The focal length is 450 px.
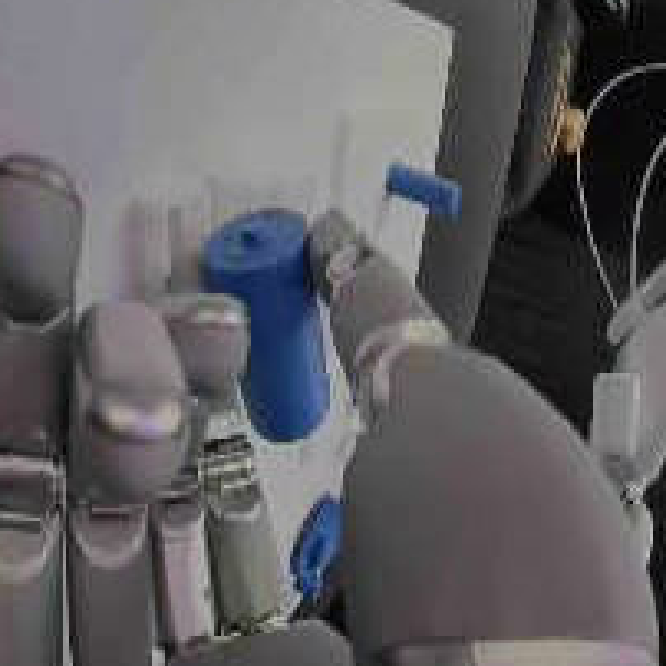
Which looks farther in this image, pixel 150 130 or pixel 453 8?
pixel 453 8

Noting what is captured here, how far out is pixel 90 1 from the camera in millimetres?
98

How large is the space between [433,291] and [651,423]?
9.86 inches

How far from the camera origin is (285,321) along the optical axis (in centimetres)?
14.6

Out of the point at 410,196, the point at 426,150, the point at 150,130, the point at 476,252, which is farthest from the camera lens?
the point at 476,252

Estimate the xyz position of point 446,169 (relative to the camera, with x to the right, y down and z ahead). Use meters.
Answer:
(0.105, -0.120, 0.395)

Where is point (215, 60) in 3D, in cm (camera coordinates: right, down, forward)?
(-3.9, -7.7, 14.1)

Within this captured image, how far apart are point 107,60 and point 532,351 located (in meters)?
1.84

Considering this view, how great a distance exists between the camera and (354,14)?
20.5 centimetres

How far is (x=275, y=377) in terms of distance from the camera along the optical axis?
6.03 inches

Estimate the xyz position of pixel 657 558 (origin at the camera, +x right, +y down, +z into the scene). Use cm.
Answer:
(92.4, 48.2, 100.1)

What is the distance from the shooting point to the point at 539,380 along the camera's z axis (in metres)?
1.57

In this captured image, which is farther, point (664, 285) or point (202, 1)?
point (664, 285)

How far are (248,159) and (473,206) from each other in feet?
1.36

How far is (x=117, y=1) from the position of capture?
10.4 centimetres

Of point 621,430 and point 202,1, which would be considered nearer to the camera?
point 202,1

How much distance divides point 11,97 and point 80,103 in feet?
0.07

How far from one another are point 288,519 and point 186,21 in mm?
261

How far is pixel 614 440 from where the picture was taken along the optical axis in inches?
10.83

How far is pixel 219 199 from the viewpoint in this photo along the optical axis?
0.530 feet

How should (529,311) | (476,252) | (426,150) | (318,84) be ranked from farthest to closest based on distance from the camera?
(529,311), (476,252), (426,150), (318,84)

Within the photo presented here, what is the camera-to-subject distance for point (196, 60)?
0.13m

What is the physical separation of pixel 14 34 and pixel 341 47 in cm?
15.3
